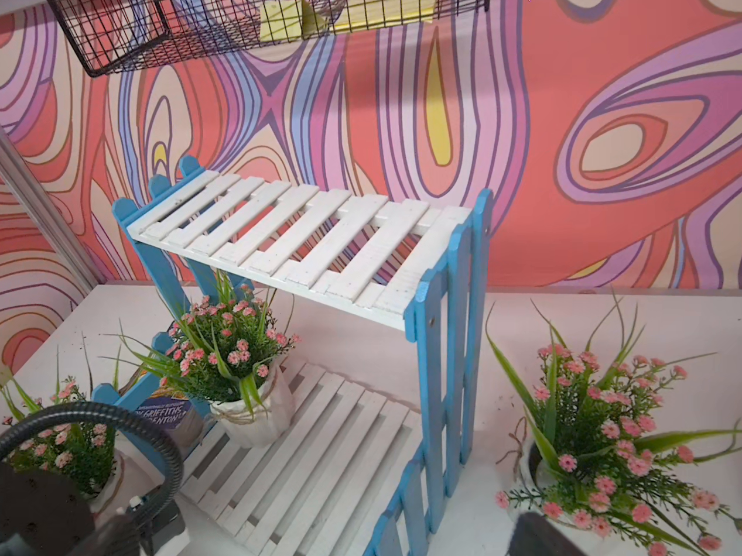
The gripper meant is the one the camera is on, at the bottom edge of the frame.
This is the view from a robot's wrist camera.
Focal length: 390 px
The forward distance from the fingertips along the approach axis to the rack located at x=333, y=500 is 0.231 m.
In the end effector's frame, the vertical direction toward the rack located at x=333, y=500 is down.
